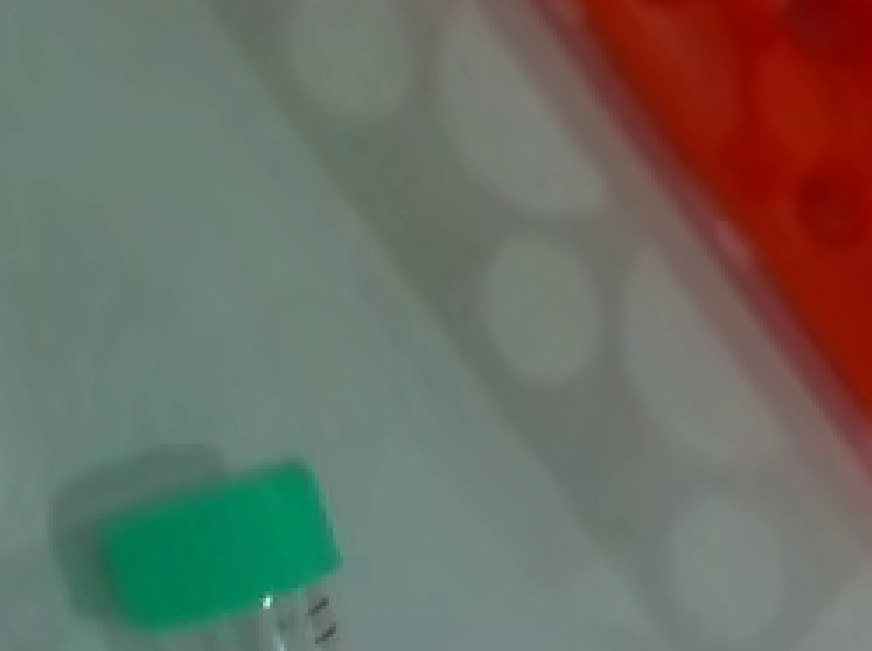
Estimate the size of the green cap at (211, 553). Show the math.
Actual span: about 2.2 cm
Edges: (109, 588), (329, 515)
Span in pixels = sqrt((329 - 109)^2 + (588 - 515)^2) = 232 px
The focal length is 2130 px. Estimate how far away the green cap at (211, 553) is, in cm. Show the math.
Depth = focal length * actual span / span in pixels = 2130 * 2.2 / 232 = 20.2 cm
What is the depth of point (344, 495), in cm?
22.1
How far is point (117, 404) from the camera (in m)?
0.211
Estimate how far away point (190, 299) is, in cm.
21.7
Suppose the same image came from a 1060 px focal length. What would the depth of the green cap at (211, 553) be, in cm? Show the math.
Depth = focal length * actual span / span in pixels = 1060 * 2.2 / 232 = 10.1 cm
